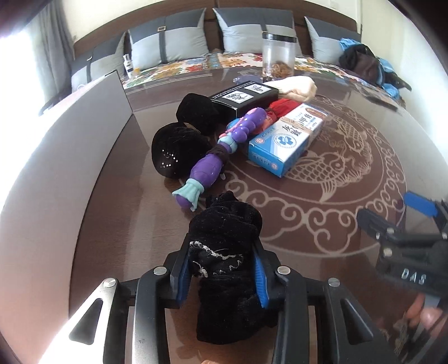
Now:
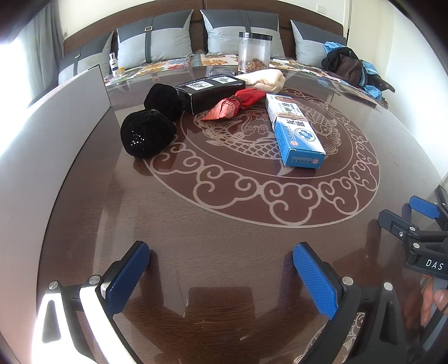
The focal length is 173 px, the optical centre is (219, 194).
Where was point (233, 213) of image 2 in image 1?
[280, 244]
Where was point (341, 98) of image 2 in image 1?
[366, 103]
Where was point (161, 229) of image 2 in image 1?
hidden
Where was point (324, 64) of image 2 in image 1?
[341, 62]
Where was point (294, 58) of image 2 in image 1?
[312, 56]
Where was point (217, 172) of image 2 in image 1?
[262, 199]
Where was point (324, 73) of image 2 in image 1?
[342, 72]
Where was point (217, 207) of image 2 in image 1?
[265, 239]
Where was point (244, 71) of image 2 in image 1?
[269, 75]
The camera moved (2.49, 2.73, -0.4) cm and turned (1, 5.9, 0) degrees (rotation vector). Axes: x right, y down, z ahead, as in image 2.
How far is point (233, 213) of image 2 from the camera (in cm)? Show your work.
Match in image 1: (280, 244)
Lens distortion: too large to triangulate
Depth ≈ 13.3 cm
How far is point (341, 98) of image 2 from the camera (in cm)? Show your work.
Match in image 1: (366, 103)
Lens distortion: too large to triangulate
Depth ≈ 32.5 cm
